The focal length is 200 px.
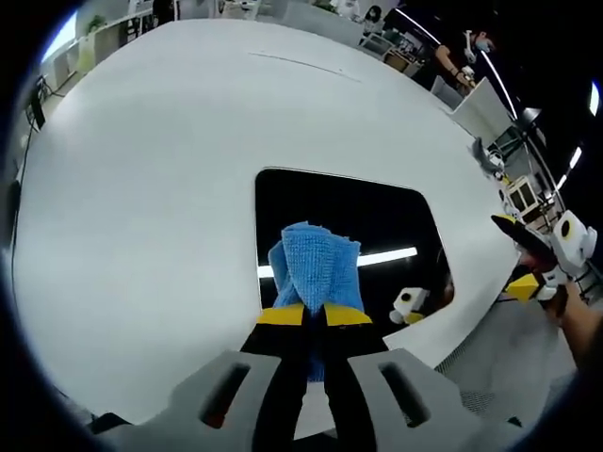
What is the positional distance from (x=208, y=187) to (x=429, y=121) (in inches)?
26.67

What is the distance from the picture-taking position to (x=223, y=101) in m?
0.215

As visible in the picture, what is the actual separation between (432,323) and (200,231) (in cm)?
25.2

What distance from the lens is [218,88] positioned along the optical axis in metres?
0.227

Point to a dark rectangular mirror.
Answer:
[377, 222]

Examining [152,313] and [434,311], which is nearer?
[152,313]

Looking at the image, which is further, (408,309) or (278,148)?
(278,148)

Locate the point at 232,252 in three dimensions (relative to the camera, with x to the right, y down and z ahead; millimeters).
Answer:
(-57, 22, 138)

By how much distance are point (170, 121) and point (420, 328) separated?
0.361m

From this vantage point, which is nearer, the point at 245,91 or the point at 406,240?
the point at 406,240

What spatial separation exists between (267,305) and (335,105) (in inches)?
12.53

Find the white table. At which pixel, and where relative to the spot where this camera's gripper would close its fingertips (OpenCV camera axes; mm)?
(170, 169), offset (-125, -99, 21)

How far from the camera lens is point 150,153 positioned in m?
0.143

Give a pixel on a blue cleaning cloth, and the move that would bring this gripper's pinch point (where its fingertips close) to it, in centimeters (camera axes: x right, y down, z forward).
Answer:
(316, 269), offset (0.7, -2.1, -0.2)

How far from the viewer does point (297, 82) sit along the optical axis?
0.988 feet

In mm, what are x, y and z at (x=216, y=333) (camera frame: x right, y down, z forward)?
(-62, 74, 108)

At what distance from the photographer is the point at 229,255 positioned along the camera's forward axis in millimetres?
137

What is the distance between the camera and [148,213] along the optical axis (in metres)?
0.122

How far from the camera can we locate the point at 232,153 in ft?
0.593

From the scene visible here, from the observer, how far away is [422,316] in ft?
0.551
